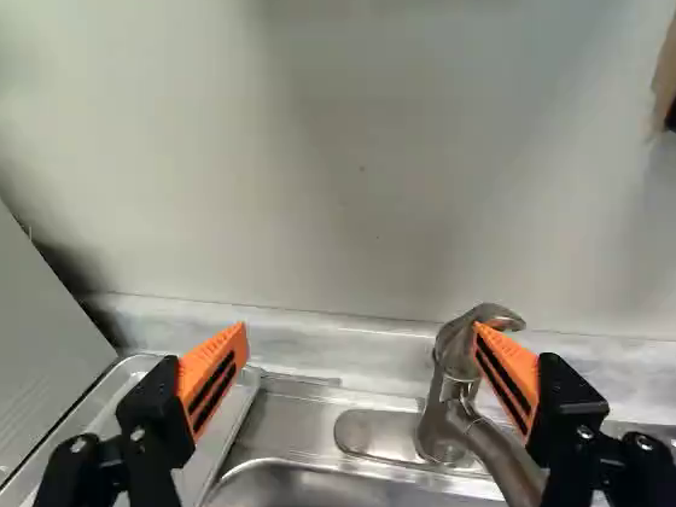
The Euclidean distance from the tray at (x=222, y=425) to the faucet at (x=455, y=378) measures 0.31 m.
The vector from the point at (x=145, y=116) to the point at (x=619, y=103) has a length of 0.43 m.
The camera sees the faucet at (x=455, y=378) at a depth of 0.24 m.
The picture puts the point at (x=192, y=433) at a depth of 0.12 m.
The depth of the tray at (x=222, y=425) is 0.38 m.
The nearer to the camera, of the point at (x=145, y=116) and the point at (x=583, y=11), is the point at (x=583, y=11).
